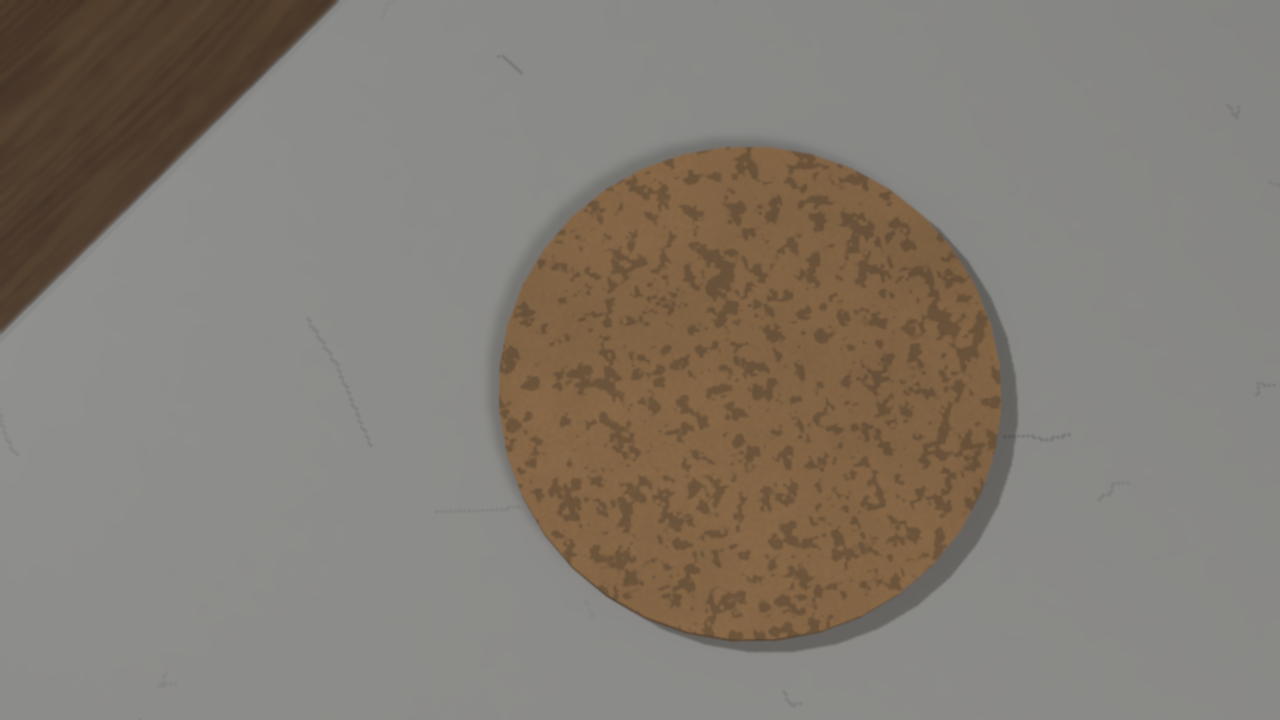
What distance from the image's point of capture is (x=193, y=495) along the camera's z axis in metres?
0.456

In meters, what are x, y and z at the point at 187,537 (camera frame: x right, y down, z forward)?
(-0.084, 0.033, 0.454)

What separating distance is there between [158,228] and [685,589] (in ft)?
0.402

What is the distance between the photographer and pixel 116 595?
0.452m

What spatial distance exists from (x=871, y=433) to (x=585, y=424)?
0.054 meters

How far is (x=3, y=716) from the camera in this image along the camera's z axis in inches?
17.61

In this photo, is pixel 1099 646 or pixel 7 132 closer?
pixel 1099 646

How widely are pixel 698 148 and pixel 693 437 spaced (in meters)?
0.058

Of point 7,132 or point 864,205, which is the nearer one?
point 864,205

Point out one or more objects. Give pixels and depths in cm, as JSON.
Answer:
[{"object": "coaster", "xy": [749, 393], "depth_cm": 45.6}]

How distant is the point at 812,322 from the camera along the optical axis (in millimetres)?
459

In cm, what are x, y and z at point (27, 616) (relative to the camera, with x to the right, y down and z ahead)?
(-11.4, 4.8, 45.1)

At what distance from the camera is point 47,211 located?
55.44 inches

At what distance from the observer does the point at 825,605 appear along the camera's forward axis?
448 millimetres

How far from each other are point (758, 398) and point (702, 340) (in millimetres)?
15

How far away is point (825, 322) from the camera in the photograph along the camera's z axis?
0.459 meters

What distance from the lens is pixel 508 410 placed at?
0.455m
